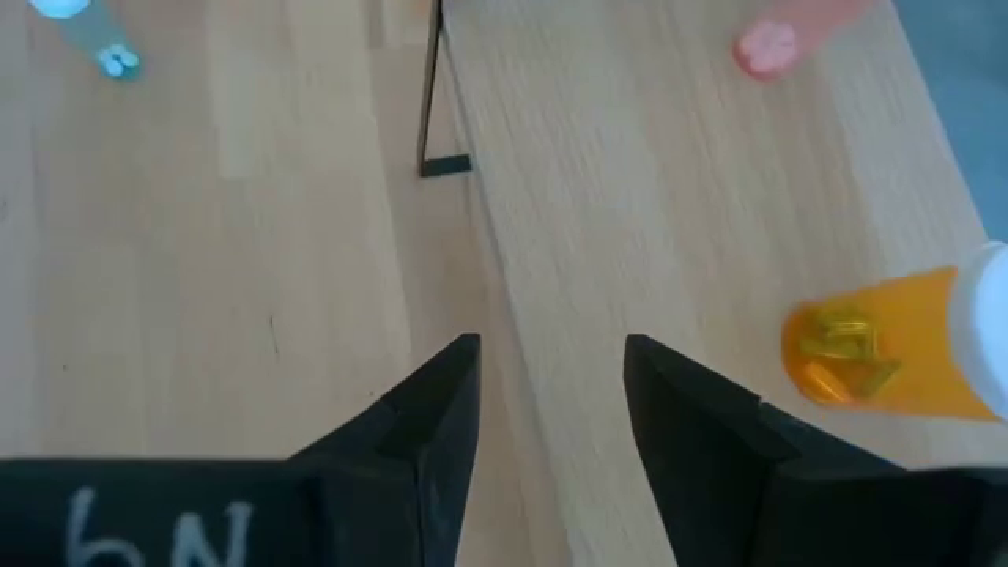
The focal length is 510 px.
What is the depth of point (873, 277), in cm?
18.5
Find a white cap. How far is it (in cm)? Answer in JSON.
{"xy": [978, 309], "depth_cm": 11.5}
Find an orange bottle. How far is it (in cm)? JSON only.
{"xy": [898, 345], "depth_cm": 14.0}
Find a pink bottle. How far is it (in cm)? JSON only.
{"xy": [796, 25], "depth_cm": 17.9}
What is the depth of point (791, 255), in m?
0.181
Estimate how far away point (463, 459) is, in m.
0.086
